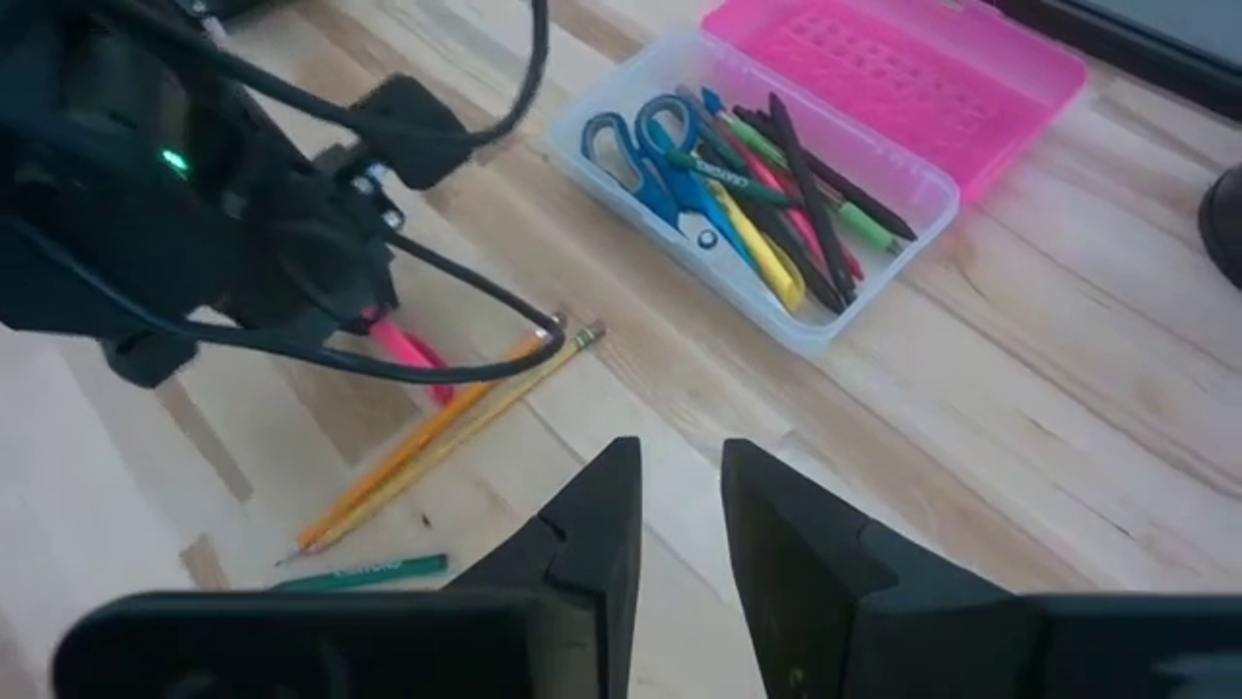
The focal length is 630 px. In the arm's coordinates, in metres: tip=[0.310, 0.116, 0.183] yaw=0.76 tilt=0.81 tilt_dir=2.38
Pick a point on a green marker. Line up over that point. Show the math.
Green marker: pixel (359, 575)
Spot straight below the gripper: (667, 585)
Offset right in the image ≈ -0.148 m
Offset up in the image ≈ 0.004 m
Image right, in the arm's axes = (cos(yaw), sin(yaw)) = (cos(0.76), sin(0.76)) = (0.725, 0.689)
Image up, in the arm's axes = (-sin(yaw), cos(yaw)) = (-0.689, 0.725)
Move = offset right × image right + offset up × image up = -0.148 × (0.725, 0.689) + 0.004 × (-0.689, 0.725) = (-0.110, -0.099) m
Target = tip + move = (0.310, 0.116) + (-0.110, -0.099) = (0.200, 0.017) m
Distance to move = √((-0.110)² + (-0.099)²) = 0.148 m
Lined up to begin with (within 0.02 m)? 0.148 ≥ 0.02, so no
